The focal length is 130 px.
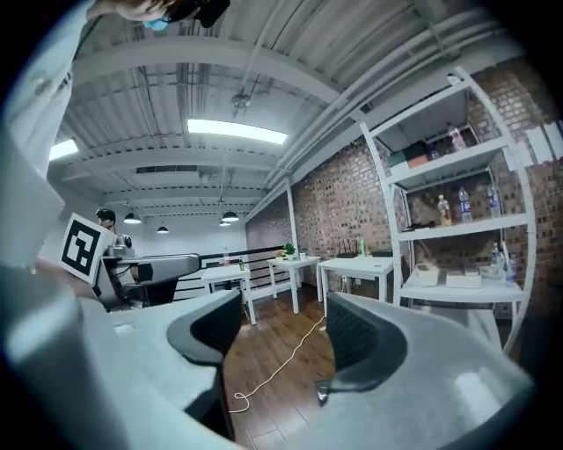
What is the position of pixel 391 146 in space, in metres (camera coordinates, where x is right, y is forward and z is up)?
(1.084, 0.992, 0.794)

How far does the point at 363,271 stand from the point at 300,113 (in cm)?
232.7

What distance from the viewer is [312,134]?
1.991m

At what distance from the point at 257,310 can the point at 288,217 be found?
7.309ft

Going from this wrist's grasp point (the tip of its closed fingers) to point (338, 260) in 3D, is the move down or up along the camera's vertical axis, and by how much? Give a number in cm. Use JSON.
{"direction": "down", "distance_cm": 39.7}

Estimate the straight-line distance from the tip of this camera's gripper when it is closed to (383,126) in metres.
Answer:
1.315

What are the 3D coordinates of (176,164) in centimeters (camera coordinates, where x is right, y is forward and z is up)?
(-195.1, 192.6, 111.6)

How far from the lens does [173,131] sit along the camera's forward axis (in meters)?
1.499

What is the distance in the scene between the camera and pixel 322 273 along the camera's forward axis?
5.167 feet

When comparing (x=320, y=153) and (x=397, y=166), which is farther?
(x=320, y=153)

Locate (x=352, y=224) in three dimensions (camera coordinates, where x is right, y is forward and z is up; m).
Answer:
(0.997, 1.798, 0.017)

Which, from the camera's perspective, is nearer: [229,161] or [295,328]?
[295,328]

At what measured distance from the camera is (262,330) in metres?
1.390

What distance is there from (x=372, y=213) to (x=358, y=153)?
86.3 centimetres

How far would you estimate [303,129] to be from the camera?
82.27 inches

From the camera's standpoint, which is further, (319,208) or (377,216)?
(319,208)

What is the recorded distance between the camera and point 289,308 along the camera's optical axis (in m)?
1.920

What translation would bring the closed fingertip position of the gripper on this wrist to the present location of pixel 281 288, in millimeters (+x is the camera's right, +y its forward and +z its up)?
(-20, 2603, -1305)

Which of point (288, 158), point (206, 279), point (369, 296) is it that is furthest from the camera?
point (288, 158)

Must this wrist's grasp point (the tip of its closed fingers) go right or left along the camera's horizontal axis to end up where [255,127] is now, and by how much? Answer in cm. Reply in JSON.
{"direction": "left", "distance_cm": 31.3}

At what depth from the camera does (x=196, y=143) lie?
6.429ft

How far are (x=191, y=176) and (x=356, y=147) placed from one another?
3088 millimetres

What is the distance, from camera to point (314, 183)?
244.5cm

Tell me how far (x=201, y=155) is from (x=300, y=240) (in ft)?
8.711

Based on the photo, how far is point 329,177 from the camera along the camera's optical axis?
2.116 meters

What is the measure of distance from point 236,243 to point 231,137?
3.967 m

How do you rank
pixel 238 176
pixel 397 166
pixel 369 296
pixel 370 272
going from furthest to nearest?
1. pixel 238 176
2. pixel 369 296
3. pixel 370 272
4. pixel 397 166
